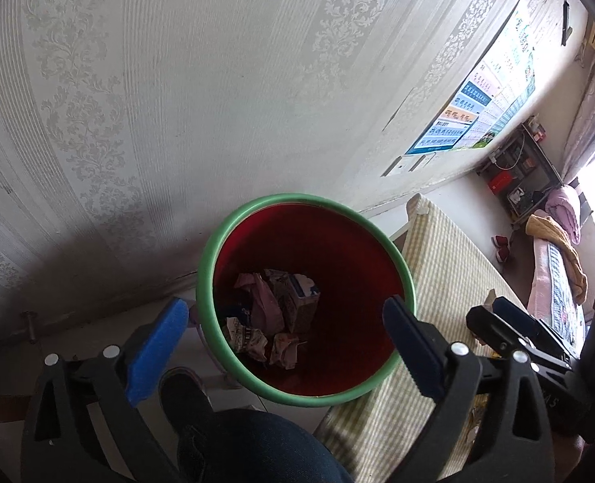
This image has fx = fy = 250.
The camera depth at the point at (x=458, y=153) is 94cm.
The point at (x=476, y=166) has a depth from the camera of 176cm.
The camera sees the point at (x=156, y=47) at a depth of 13cm.
Comparing the point at (x=187, y=50) with the point at (x=153, y=212), the nearer to the camera is the point at (x=187, y=50).
Seen from the camera, of the point at (x=435, y=195) and the point at (x=213, y=143) the further one is the point at (x=435, y=195).
The estimated distance from the point at (x=476, y=166) to the point at (x=213, y=143) is 237cm.
The vector from the point at (x=156, y=47) to the point at (x=153, y=212) has a length of 24cm.
